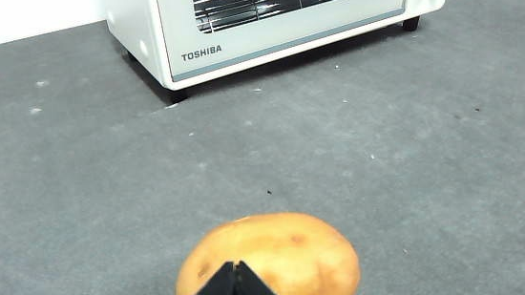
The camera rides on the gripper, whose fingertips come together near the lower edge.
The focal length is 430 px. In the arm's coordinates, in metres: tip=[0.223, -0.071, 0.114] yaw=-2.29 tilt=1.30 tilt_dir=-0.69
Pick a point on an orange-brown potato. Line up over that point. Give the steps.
Orange-brown potato: pixel (298, 254)
Going straight down, the gripper lands: below the image
Offset right in the image ≈ 0.025 m
Offset up in the image ≈ 0.060 m
Image right, in the arm's axes = (cos(yaw), sin(yaw)) = (cos(-2.29), sin(-2.29)) = (-0.659, -0.752)
Image up, in the arm's axes = (-sin(yaw), cos(yaw)) = (0.752, -0.659)
Move = offset right × image right + offset up × image up = 0.025 × (-0.659, -0.752) + 0.060 × (0.752, -0.659) = (0.029, -0.058) m
New position = tip + move = (0.223, -0.071) + (0.029, -0.058) = (0.252, -0.129) m
Distance to move = √(0.029² + (-0.058)²) = 0.065 m
Already lined up (within 0.02 m)? 0.065 ≥ 0.02, so no
